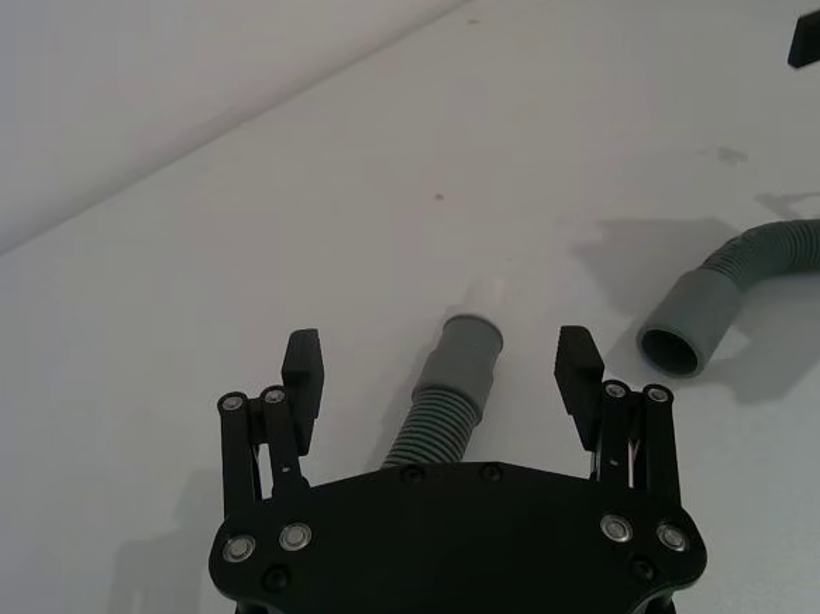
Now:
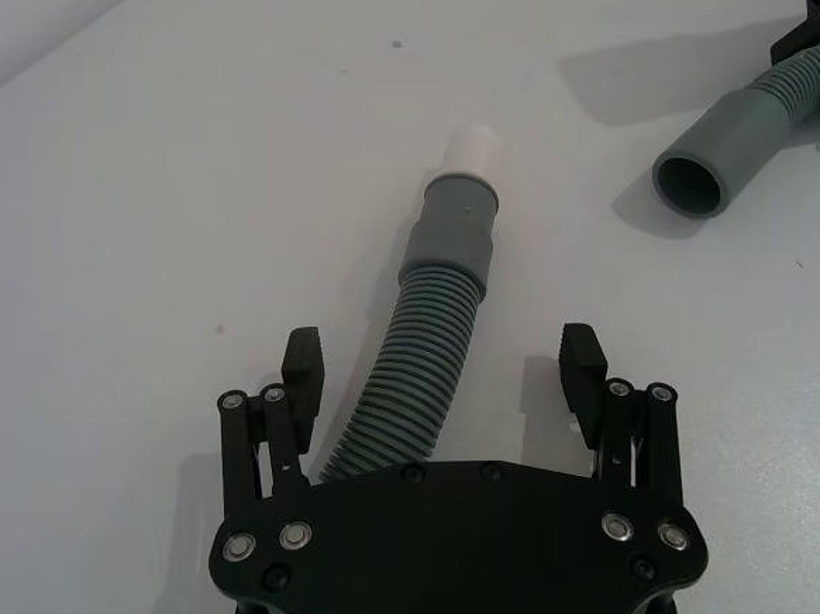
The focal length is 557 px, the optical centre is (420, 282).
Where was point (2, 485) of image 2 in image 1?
[73, 529]
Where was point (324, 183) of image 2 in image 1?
[362, 315]
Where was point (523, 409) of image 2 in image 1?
hidden
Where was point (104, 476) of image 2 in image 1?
[152, 534]
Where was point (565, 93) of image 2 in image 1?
[571, 260]
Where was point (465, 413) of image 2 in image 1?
hidden
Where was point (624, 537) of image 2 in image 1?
on the gripper
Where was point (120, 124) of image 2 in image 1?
[209, 249]
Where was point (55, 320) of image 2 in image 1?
[135, 400]
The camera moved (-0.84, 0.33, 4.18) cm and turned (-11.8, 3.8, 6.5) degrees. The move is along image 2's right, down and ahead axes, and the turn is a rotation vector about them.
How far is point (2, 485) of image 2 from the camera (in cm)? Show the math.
Same point in image 1: (73, 529)
Lens distortion: small
With the camera's turn undone = (73, 529) rotated by (11.8, -3.8, -6.5) degrees = (71, 446)
Shift in x = 71 − 2 = 69 px
Pixels from centre = 71 − 420 = -349 px
Depth = (focal length × move right − pixels from centre × move ahead) / shift = (557 × (-0.84) − (-349) × 4.18) / 69 = (-467.88 − (-1458.82)) / 69 = 990.94 / 69 = 14.4 cm
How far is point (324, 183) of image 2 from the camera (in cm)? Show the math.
Same point in image 1: (362, 315)
Lens distortion: small
With the camera's turn undone = (362, 315) rotated by (11.8, -3.8, -6.5) degrees = (321, 208)
Shift in y = 208 − 183 = 25 px
Pixels from centre = 208 − 282 = -74 px
Depth = (focal length × move down − pixels from centre × move ahead) / shift = (557 × 0.33 − (-74) × 4.18) / 25 = (183.81 − (-309.32)) / 25 = 493.13 / 25 = 19.7 cm
